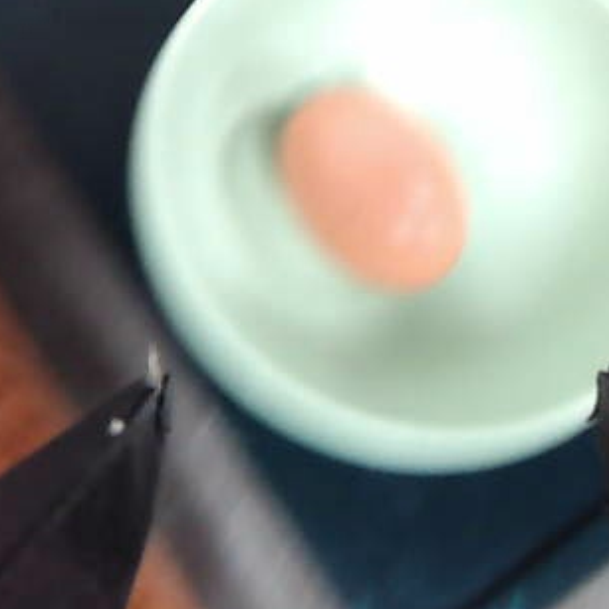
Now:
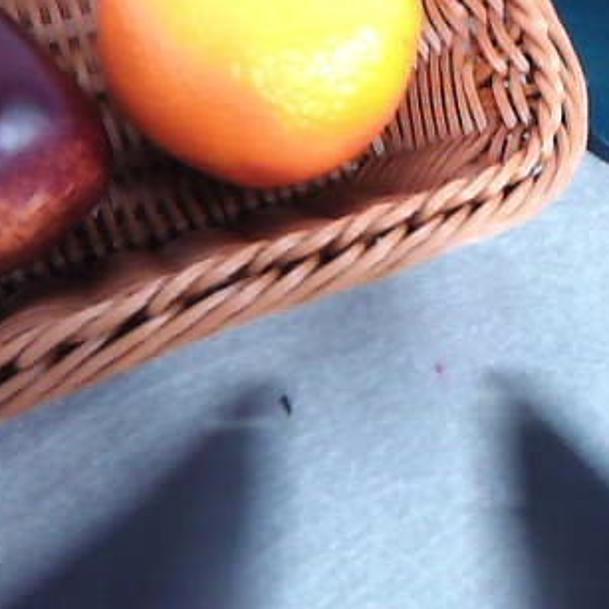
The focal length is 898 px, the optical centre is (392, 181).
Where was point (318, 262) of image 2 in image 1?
out of view
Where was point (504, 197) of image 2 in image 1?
out of view
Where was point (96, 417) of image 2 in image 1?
out of view
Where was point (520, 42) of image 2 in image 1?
out of view
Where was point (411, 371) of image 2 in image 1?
out of view
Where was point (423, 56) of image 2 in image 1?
out of view
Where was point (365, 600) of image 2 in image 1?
out of view
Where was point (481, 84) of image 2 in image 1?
out of view
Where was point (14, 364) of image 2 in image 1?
out of view
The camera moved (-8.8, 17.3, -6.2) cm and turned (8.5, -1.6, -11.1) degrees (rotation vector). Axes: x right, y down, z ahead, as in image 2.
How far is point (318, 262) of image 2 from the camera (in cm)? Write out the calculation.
Match in image 1: out of view, so can't triangulate
Depth by eye ≈ 19.0 cm
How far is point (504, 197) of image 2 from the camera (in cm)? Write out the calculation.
Match in image 1: out of view, so can't triangulate
Depth by eye ≈ 20.3 cm
